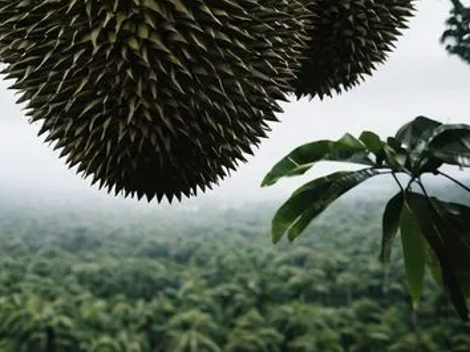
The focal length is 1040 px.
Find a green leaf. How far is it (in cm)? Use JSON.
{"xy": [445, 251], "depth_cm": 79.6}
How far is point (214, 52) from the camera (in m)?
0.73
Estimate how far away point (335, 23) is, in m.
0.87
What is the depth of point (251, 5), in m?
0.74
